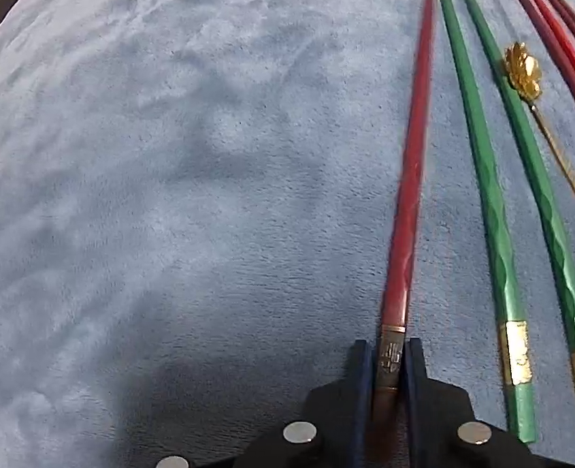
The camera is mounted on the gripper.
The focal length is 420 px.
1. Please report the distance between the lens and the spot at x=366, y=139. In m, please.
about 0.145 m
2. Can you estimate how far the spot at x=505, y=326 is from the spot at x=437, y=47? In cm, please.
about 12.4 cm
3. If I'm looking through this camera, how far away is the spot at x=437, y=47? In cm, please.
about 16.4 cm
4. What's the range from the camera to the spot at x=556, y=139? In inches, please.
about 5.7 in
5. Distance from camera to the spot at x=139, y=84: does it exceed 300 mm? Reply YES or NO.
NO
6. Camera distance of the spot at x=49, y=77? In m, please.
about 0.164 m
